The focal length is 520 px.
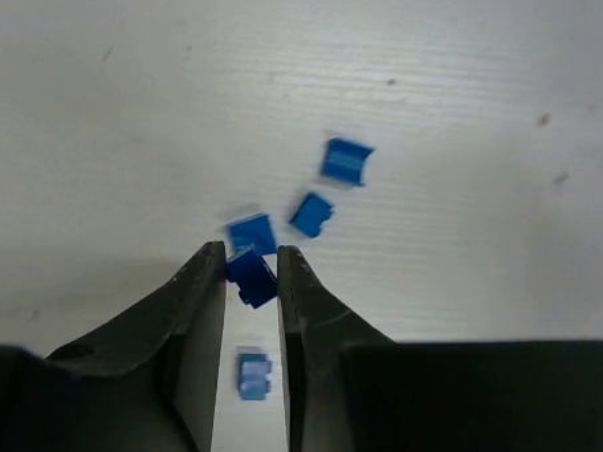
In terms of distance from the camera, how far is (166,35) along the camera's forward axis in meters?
0.187

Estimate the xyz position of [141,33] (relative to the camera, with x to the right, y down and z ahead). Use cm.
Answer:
(-5.9, -7.1, 18.5)

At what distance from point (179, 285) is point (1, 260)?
0.110 metres

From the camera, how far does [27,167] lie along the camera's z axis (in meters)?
0.181

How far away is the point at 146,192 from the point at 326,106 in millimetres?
77

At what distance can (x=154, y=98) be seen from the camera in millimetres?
188

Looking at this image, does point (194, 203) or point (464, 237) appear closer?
point (194, 203)

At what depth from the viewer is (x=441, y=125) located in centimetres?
21.4

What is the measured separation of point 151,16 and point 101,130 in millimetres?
46

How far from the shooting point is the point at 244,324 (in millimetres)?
204

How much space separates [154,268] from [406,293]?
0.334 feet

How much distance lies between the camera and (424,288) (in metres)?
0.219

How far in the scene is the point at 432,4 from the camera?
20.8 centimetres

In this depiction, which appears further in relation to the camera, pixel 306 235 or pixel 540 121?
pixel 540 121

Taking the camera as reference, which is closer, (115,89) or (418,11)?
(115,89)

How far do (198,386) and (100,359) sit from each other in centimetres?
2.3

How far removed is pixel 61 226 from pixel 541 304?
0.658 ft

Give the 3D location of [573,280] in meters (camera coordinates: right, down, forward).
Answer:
(0.120, 0.024, 0.234)

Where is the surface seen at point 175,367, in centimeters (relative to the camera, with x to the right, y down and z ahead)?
(-1.7, 1.9, 7.1)

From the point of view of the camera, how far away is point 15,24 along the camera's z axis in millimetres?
176

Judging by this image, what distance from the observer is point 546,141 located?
0.225 metres
